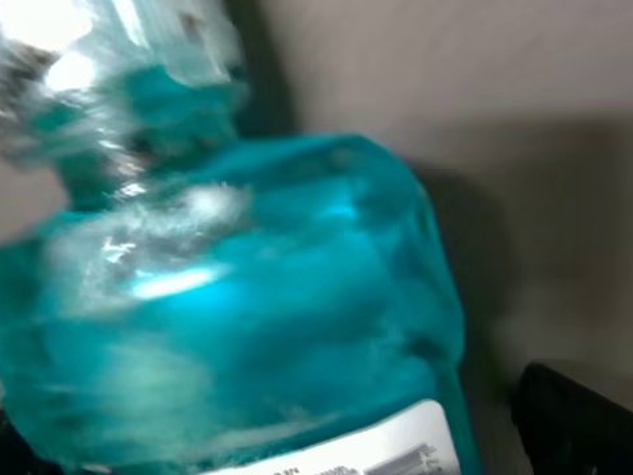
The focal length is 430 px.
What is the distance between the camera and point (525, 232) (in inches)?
3.47

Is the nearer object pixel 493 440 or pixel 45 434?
pixel 45 434

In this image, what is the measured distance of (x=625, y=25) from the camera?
0.077 meters

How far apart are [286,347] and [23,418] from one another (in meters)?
0.039

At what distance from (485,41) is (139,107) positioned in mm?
61

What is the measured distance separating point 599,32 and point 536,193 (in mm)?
30

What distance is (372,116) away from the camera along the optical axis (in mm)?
81

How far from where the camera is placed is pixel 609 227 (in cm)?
8.8

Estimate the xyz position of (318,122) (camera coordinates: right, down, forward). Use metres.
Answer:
(0.000, -0.022, 0.082)

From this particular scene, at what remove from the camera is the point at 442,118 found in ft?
0.267

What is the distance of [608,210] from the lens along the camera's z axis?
8.7 centimetres

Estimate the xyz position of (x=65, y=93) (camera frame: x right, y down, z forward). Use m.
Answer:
(-0.039, -0.023, 0.065)

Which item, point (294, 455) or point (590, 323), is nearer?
point (294, 455)

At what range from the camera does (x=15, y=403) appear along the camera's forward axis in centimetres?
5.8

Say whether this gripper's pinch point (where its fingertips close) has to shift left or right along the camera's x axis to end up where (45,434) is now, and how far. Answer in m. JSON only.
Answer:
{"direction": "left", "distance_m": 0.035}

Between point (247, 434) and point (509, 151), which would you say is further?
point (509, 151)

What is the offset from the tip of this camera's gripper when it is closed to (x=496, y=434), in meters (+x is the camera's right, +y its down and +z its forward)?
(0.044, 0.011, 0.002)

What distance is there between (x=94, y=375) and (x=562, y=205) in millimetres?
89

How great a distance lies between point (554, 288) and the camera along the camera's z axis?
91 millimetres

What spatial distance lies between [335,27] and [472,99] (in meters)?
0.029

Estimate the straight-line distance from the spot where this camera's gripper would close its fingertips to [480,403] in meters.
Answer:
0.041

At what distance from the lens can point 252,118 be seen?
0.082m

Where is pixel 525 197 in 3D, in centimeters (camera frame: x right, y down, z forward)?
(4.2, -0.8, 8.6)
